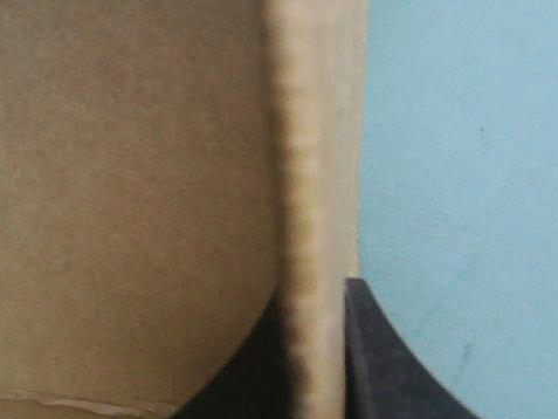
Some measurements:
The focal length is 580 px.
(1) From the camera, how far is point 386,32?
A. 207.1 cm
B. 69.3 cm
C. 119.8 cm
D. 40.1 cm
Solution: D. 40.1 cm
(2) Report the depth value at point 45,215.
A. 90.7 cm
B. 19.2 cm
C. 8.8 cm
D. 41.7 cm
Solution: B. 19.2 cm
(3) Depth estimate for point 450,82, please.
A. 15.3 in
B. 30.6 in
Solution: A. 15.3 in
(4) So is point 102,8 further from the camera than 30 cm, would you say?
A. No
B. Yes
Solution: A. No
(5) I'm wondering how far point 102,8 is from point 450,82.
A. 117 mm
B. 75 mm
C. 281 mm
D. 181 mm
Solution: C. 281 mm
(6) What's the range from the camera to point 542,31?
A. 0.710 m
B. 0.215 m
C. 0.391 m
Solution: C. 0.391 m
